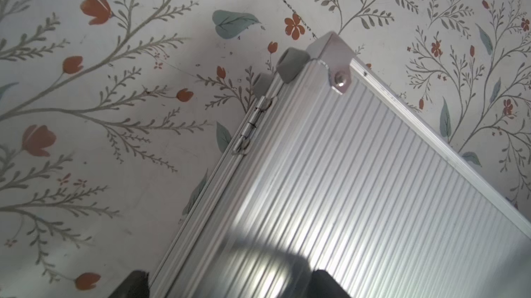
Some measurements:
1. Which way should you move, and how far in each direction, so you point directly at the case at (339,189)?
Right: 4.5cm, then up: 2.7cm.
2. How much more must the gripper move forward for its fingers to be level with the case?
2.1cm.
